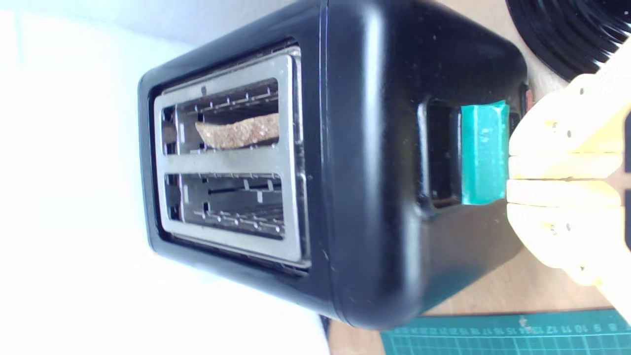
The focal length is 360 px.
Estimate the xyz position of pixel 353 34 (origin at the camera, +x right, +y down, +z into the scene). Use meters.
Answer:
(0.033, -0.104, 0.246)

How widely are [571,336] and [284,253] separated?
1.121 ft

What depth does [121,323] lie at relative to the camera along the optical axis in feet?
1.792

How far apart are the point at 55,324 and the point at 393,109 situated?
539mm

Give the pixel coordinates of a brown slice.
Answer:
[239, 132]

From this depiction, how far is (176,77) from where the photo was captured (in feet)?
1.436

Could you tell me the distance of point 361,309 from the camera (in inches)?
10.50

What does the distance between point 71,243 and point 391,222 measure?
495 mm

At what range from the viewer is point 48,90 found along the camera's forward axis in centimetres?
54.6

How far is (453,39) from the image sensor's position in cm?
27.7

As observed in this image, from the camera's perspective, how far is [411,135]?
24.4 cm

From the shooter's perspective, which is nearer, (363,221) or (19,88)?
(363,221)

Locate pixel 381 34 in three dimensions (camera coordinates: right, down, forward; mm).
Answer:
(50, -100, 238)

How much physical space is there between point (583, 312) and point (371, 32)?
0.383 metres

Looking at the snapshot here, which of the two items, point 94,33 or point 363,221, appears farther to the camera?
point 94,33

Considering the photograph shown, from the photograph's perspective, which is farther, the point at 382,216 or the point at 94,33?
the point at 94,33

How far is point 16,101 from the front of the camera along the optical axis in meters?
0.520

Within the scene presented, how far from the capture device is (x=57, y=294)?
510mm
